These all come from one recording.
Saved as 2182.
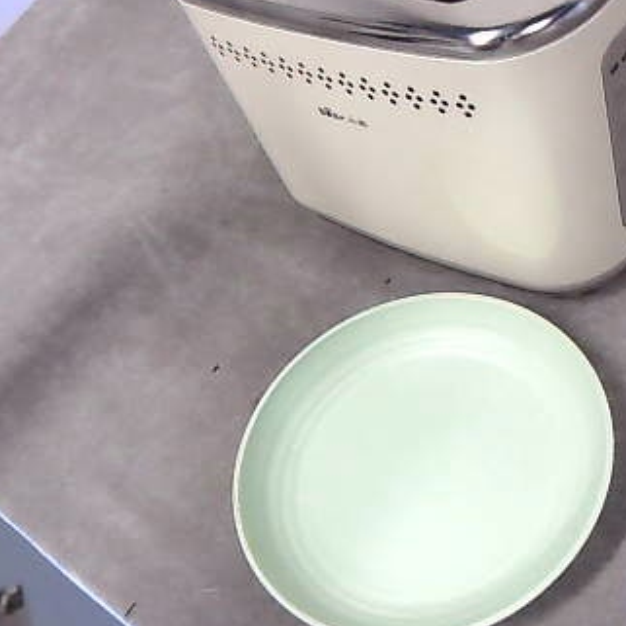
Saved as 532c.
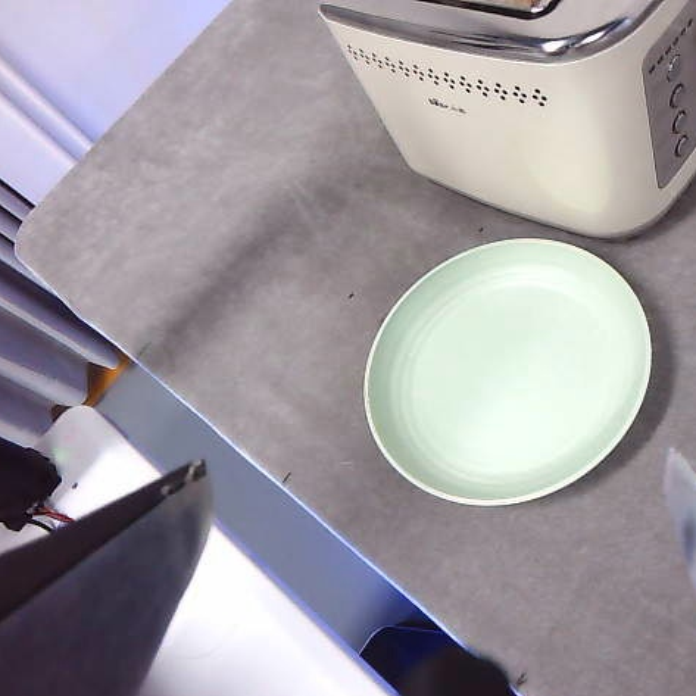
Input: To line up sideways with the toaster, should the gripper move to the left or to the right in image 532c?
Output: right
